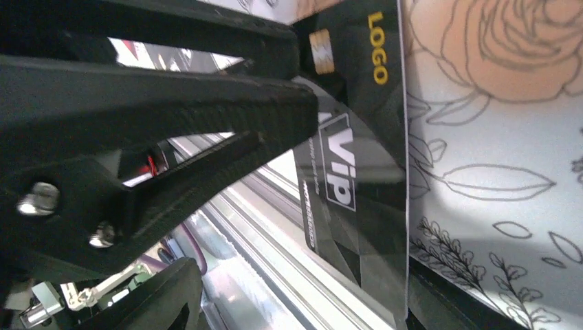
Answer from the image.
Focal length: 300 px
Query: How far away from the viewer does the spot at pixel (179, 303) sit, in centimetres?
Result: 8.1 centimetres
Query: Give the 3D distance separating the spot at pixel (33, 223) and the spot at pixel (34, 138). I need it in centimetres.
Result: 2.8 centimetres
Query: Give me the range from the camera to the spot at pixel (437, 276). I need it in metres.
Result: 0.075 metres
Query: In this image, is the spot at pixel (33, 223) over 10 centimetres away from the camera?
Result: No
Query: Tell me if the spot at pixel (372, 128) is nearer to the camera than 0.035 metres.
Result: No
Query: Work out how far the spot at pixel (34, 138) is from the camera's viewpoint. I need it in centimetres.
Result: 4.8 centimetres
